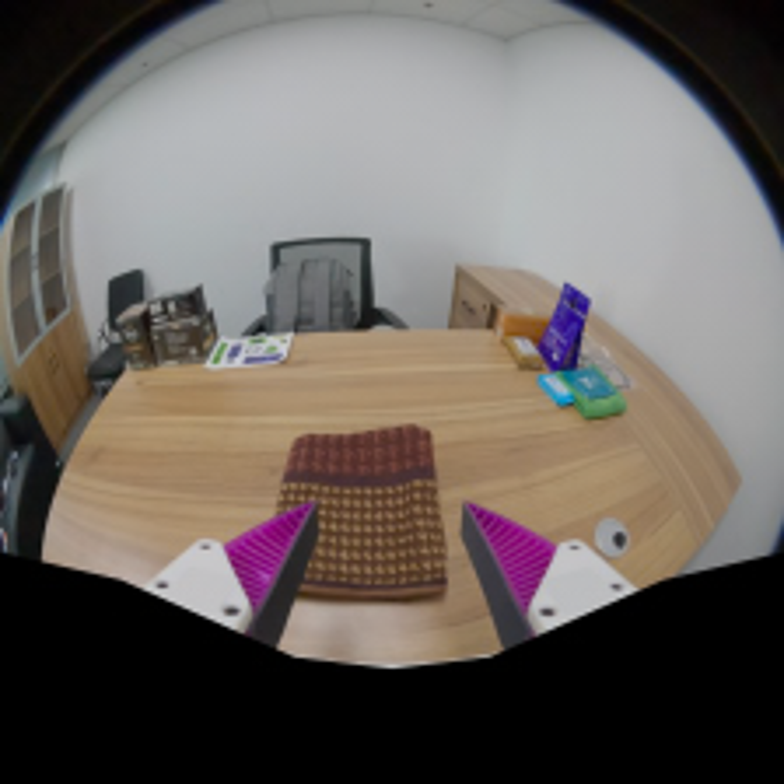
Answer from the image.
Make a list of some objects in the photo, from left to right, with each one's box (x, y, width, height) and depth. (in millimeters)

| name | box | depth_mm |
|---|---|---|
| dark cardboard box | [147, 287, 59, 39] | 517 |
| brown box | [150, 312, 67, 52] | 551 |
| black office chair | [242, 238, 164, 98] | 1149 |
| gray backpack | [266, 259, 94, 73] | 1022 |
| brown patterned towel | [276, 427, 172, 171] | 324 |
| wooden cabinet | [448, 266, 52, 63] | 1265 |
| orange box | [494, 308, 56, 35] | 708 |
| blue packet | [536, 374, 38, 32] | 565 |
| purple package | [539, 284, 53, 87] | 613 |
| green packet | [556, 364, 70, 56] | 521 |
| blue packet | [560, 368, 56, 31] | 554 |

